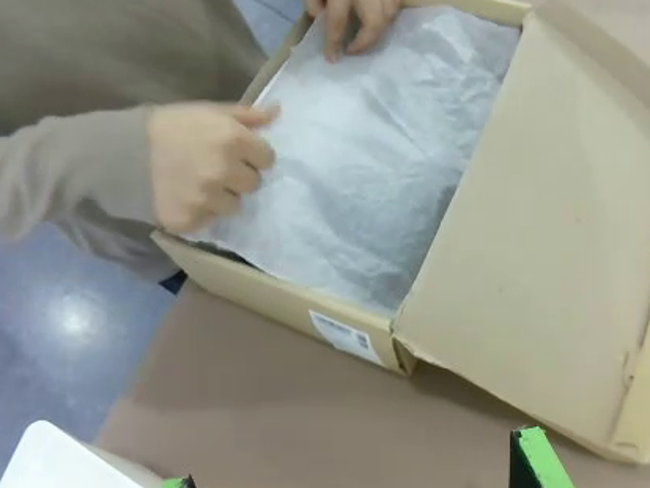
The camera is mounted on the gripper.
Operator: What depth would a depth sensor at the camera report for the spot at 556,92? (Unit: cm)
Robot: ~44.4 centimetres
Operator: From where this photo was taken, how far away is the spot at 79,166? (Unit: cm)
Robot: ~37.8 centimetres
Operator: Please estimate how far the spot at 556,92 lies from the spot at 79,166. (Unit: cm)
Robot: ~38.1 centimetres
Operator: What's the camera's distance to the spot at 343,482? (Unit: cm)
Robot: ~43.8 centimetres
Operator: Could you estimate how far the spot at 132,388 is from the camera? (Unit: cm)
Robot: ~52.0 centimetres
